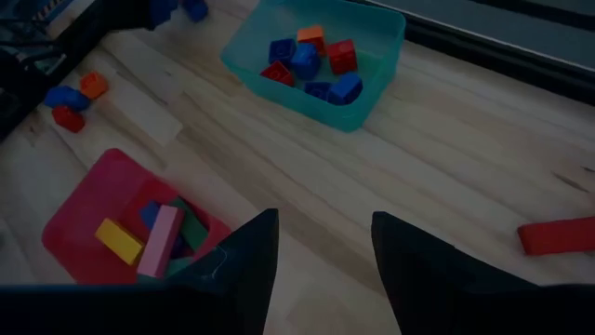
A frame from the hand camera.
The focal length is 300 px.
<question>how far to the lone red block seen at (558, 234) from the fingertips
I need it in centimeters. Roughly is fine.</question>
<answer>Approximately 25 cm.</answer>
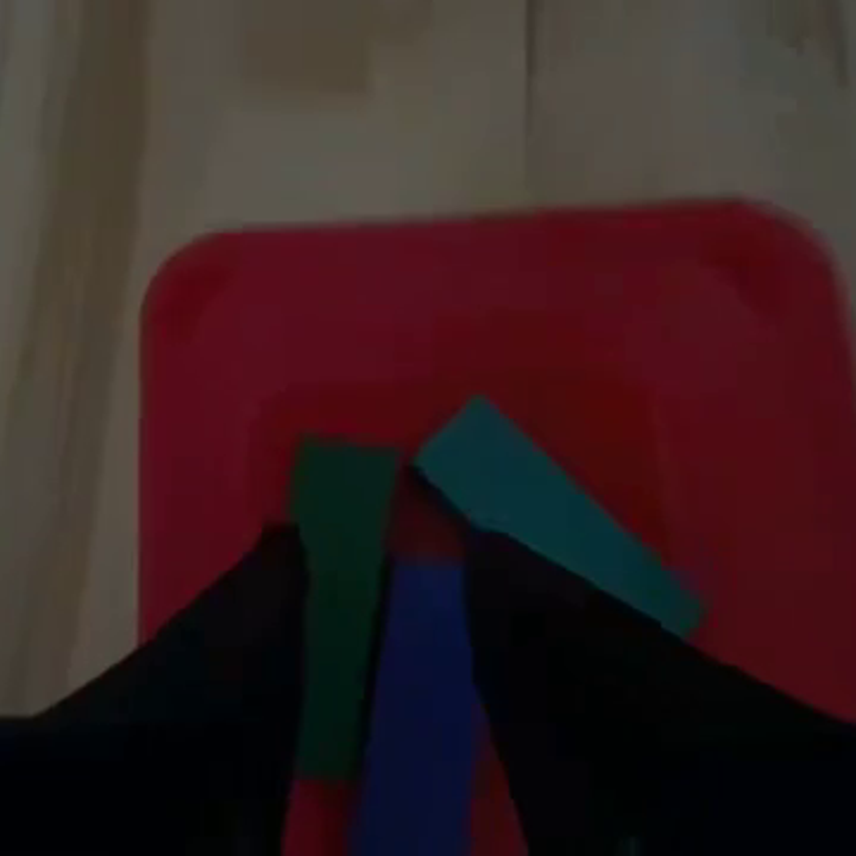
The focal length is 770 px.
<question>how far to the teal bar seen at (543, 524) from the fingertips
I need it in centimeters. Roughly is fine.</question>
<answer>Approximately 8 cm.</answer>
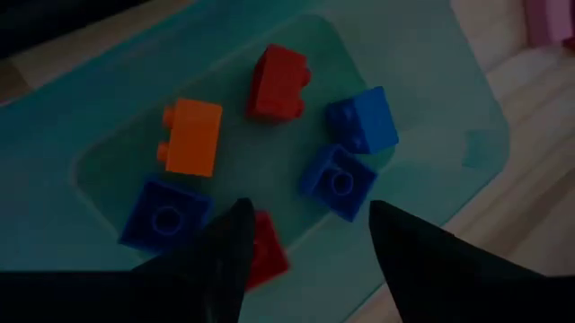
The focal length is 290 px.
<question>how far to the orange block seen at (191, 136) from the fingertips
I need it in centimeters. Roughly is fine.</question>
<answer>Approximately 6 cm.</answer>
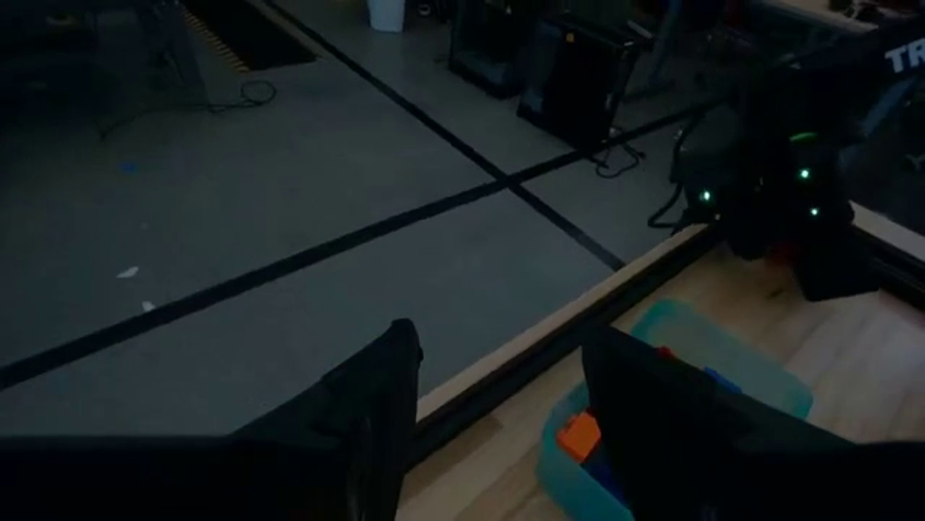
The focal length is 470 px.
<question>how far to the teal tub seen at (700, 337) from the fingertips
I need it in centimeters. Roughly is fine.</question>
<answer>Approximately 33 cm.</answer>
